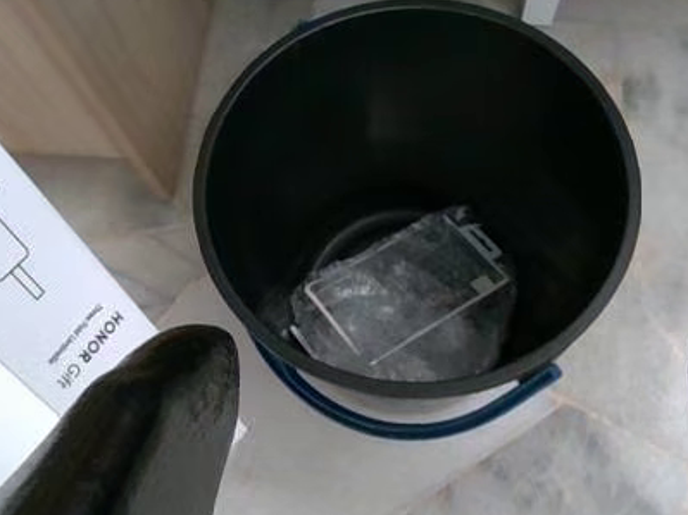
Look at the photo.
closer: the surface at 280,491 or the bin at 212,185 = The bin at 212,185.
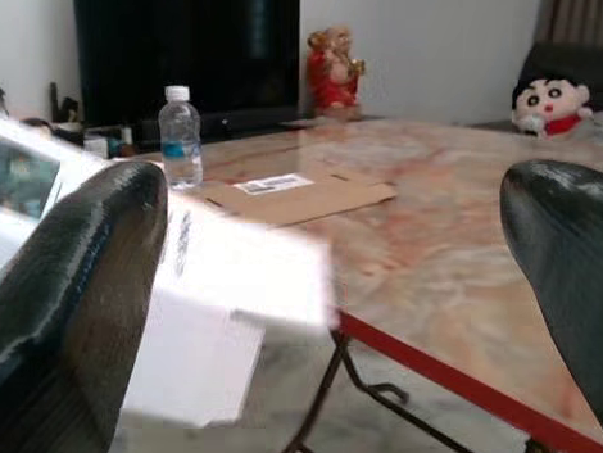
closer: the surface at 366,347 or the surface at 561,176 = The surface at 561,176.
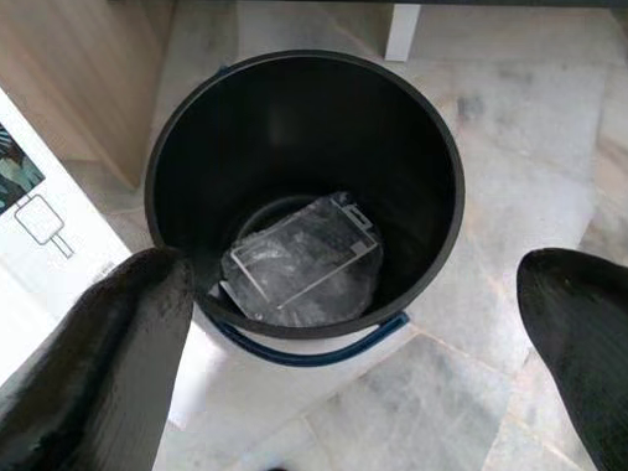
closer: the surface at 398,433 or the surface at 555,44 = The surface at 398,433.
